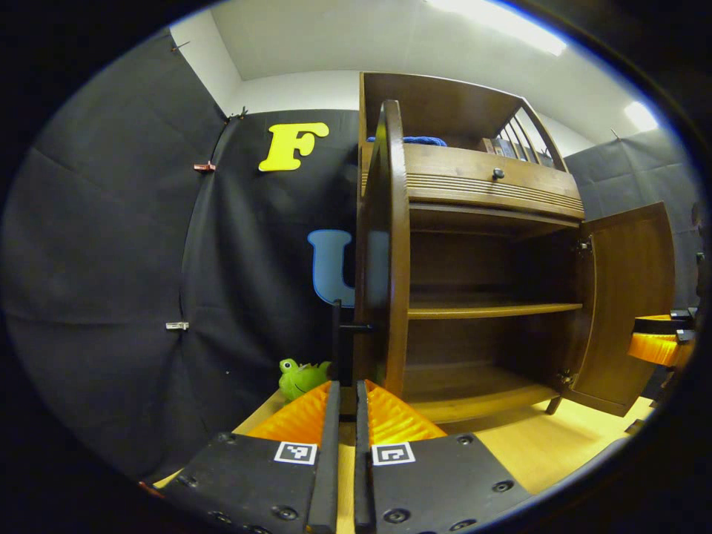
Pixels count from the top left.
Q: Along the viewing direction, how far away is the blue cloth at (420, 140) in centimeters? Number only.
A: 47.1
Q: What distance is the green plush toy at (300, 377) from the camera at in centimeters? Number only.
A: 47.7
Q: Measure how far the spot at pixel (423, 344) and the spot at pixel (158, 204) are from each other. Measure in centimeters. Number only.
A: 104.9
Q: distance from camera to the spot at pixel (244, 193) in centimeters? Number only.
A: 83.7
